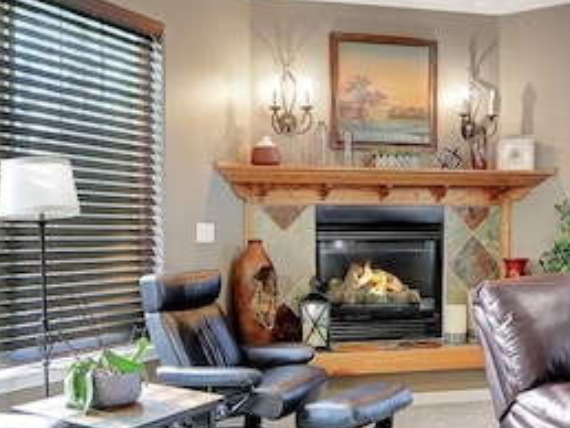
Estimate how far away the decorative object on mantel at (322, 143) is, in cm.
505.9
